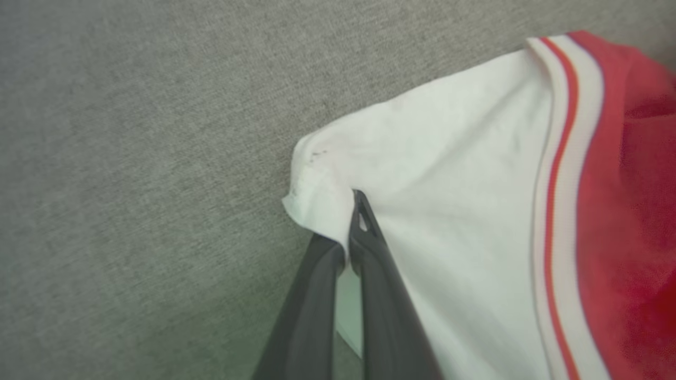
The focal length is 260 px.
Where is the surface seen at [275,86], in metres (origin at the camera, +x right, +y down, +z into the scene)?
(-0.024, -0.037, 0.099)

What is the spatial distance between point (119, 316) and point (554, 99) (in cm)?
18.8

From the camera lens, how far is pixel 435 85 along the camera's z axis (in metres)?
0.102

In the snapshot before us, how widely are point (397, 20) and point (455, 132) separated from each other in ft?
0.168

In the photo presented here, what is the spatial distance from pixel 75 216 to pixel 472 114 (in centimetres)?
15.7

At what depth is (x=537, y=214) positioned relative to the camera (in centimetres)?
10.0

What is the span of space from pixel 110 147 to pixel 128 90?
0.90 inches

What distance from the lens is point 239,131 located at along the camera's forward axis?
9.7 centimetres

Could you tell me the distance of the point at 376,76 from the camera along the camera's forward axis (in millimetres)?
101

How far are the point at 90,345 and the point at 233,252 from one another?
63 mm

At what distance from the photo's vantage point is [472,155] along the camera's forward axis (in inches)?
3.97

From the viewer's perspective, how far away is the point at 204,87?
0.098 metres

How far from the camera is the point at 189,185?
0.094m

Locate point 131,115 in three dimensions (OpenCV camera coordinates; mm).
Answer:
(-78, -25, 95)

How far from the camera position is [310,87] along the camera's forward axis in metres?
0.100

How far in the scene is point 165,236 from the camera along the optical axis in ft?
0.304

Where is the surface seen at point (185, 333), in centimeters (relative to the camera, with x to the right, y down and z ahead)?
(-5.5, 5.5, 9.1)

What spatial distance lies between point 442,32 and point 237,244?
11.6cm
